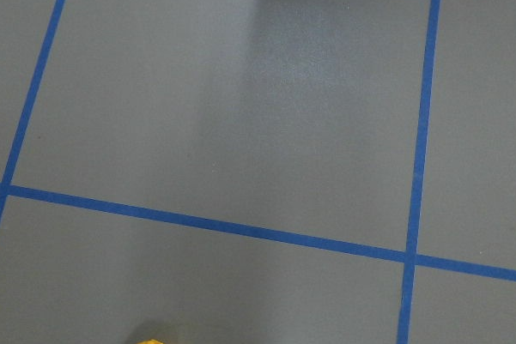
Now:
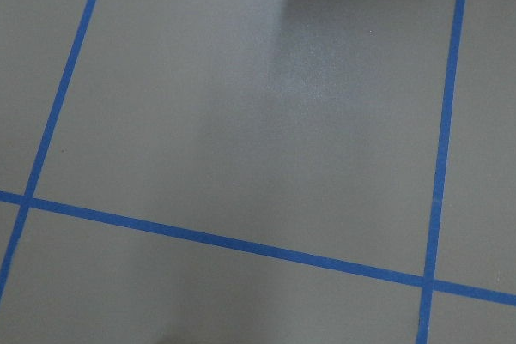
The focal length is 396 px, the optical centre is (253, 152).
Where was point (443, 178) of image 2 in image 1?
[424, 154]
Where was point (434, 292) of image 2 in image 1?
[416, 266]
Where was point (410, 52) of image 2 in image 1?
[390, 31]
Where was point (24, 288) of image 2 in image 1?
[5, 277]
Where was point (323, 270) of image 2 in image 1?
[307, 249]
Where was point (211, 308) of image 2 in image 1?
[197, 290]
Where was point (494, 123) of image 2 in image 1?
[473, 99]
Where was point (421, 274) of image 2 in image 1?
[403, 249]
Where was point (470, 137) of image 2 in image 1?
[449, 114]
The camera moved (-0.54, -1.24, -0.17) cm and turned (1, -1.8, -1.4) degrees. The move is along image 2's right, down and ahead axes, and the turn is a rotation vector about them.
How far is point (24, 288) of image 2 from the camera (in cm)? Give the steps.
In image 1: (5, 277)
Lens distortion: small
Corrected for the turn = (5, 277) rotated by (-1, 1.8, 1.4) degrees = (18, 276)
Shift in y = 276 - 288 = -12 px
Pixels from centre = 276 - 152 = 124 px
Depth = (focal length * move down - pixels from centre * move ahead) / shift = (396 * (-1.24) - 124 * (-0.17)) / (-12) = (-491.04 - (-21.08)) / (-12) = -469.96 / (-12) = 39.2 cm
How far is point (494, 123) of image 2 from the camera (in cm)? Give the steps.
In image 1: (473, 99)
Lens distortion: small
Corrected for the turn = (473, 99) rotated by (-1, 1.8, 1.4) degrees = (490, 111)
Shift in y = 111 - 123 = -12 px
Pixels from centre = 111 - 152 = -41 px
Depth = (focal length * move down - pixels from centre * move ahead) / shift = (396 * (-1.24) - (-41) * (-0.17)) / (-12) = (-491.04 - 6.97) / (-12) = -498.01 / (-12) = 41.5 cm
